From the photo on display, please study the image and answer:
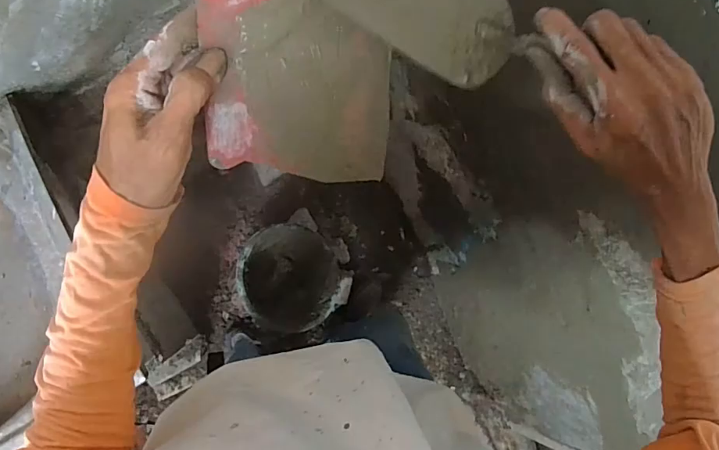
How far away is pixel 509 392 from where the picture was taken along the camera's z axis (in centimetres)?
125.9

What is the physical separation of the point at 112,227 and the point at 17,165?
383 millimetres

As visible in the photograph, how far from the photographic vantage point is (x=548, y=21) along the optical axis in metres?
0.276

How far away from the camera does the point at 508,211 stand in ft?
3.013

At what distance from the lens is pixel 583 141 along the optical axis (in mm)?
301

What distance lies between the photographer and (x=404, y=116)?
115.5cm

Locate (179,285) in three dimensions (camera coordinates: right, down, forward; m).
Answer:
(-0.523, 0.173, 1.331)

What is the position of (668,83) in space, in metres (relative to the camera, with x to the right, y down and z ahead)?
(0.198, -0.094, 0.251)

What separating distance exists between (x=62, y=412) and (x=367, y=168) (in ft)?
0.997

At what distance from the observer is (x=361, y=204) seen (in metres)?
1.506

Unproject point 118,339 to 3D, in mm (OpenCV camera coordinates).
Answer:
(-180, 84, 323)

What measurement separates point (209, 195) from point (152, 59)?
1.131 meters

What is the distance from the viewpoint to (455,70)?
313mm

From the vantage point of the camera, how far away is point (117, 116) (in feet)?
0.884

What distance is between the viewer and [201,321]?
1373 millimetres

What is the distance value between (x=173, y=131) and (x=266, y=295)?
3.633 ft
